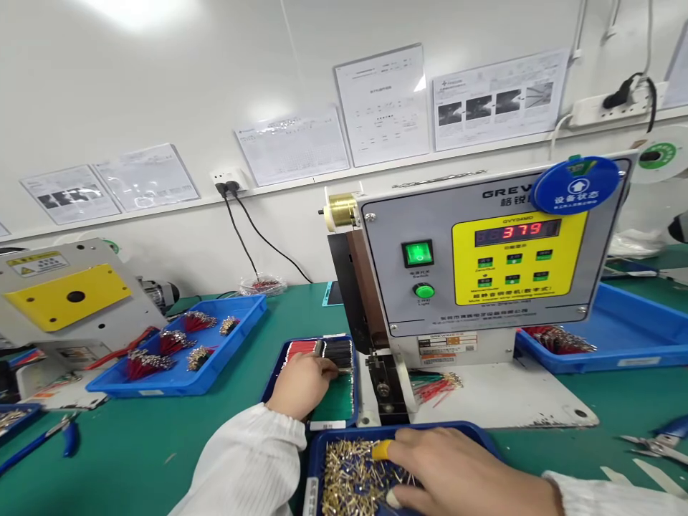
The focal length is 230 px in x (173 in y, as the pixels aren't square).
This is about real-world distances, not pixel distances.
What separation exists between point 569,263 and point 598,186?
82 mm

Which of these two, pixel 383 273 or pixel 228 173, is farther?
pixel 228 173

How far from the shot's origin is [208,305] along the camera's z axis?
28.73 inches

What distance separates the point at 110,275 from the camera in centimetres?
48.9

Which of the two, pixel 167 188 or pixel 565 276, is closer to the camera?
pixel 565 276

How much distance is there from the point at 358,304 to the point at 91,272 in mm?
593

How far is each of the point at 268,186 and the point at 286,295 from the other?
0.48 metres

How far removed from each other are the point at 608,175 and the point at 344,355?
1.566 feet

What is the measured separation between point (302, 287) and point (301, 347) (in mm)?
368

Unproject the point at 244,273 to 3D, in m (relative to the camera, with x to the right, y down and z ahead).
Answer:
(-0.412, 0.084, 0.910)

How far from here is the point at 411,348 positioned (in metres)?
0.38

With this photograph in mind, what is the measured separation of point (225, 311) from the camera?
0.72 meters

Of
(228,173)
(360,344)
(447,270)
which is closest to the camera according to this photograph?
(447,270)

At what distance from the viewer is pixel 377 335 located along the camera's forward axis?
29.0cm

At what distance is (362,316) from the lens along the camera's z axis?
11.02 inches

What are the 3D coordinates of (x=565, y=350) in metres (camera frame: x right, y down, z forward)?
(0.336, 0.186, 0.363)

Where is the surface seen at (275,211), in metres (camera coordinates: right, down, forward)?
(-0.223, -0.201, 0.723)

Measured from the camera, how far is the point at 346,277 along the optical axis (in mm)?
281

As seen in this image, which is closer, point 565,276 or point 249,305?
point 565,276

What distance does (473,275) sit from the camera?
209 mm

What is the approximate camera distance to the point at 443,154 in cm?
64.7

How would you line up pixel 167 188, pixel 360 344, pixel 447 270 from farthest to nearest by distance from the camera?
pixel 167 188 → pixel 360 344 → pixel 447 270

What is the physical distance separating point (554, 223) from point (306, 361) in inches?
14.42
